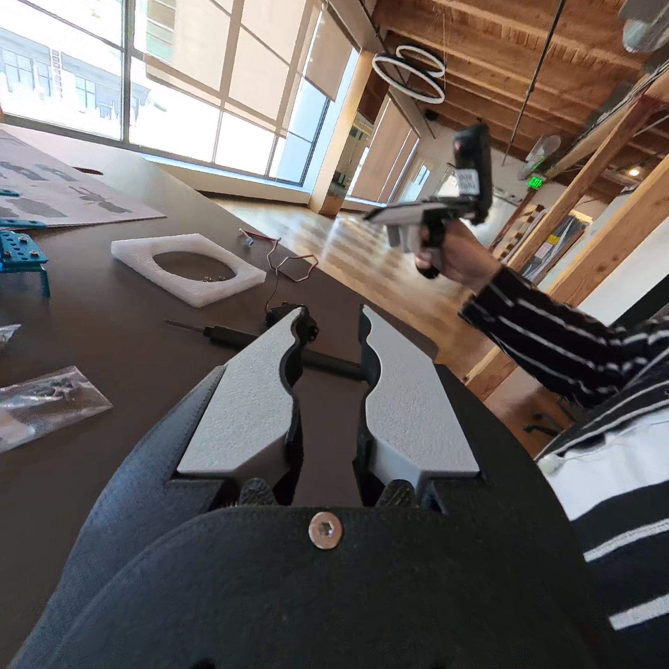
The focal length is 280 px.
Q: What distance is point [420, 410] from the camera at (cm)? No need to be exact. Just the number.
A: 8
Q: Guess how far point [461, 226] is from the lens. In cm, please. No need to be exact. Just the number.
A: 39
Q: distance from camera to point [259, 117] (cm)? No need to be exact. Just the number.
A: 430
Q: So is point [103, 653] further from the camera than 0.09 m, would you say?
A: no
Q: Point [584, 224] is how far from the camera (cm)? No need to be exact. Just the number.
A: 451
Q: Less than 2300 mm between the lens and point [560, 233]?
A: no
